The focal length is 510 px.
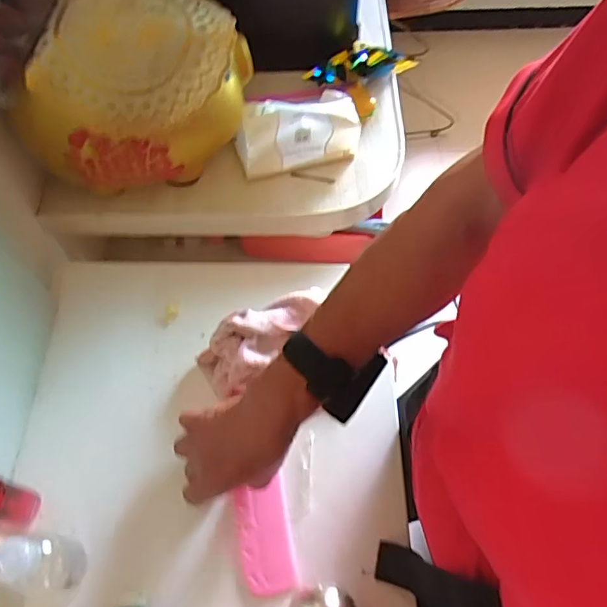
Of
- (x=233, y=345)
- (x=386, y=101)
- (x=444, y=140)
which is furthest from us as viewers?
(x=444, y=140)

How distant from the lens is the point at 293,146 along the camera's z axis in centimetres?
60.3

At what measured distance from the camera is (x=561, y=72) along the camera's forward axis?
0.245 meters

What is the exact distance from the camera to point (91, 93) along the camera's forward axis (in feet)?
1.461

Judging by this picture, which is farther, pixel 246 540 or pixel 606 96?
pixel 246 540

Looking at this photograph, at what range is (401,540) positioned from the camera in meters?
0.485

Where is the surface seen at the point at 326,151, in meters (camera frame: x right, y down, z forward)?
(0.028, -0.187, 0.625)

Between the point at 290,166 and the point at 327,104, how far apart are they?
82mm

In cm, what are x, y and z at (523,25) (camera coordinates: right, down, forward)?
(87.4, -111.0, 206.0)

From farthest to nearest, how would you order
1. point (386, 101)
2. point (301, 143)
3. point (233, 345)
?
point (386, 101)
point (301, 143)
point (233, 345)

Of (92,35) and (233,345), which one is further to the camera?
(233,345)

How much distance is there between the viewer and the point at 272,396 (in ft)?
1.368

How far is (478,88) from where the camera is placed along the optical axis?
1.802 m

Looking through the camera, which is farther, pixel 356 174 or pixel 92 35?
pixel 356 174

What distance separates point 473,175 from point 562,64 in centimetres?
9.0

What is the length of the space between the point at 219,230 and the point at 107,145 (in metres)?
0.179

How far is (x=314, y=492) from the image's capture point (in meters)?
0.503

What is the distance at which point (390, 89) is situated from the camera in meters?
0.704

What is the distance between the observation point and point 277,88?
0.699 m

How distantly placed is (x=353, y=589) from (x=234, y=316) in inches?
10.62

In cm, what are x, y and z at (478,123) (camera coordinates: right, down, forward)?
(59.8, -62.0, 177.7)

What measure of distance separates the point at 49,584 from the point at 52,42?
47.5cm

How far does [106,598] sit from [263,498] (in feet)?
0.515
